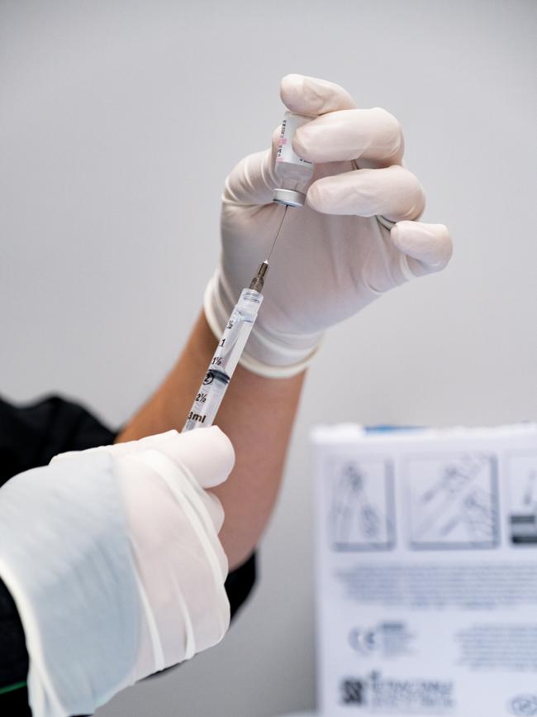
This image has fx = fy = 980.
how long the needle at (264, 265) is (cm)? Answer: 3.6 cm
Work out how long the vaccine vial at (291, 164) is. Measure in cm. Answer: 3.6 cm
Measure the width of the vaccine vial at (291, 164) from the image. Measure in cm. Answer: 1.4 cm
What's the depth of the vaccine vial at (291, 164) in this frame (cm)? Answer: 37.4 cm
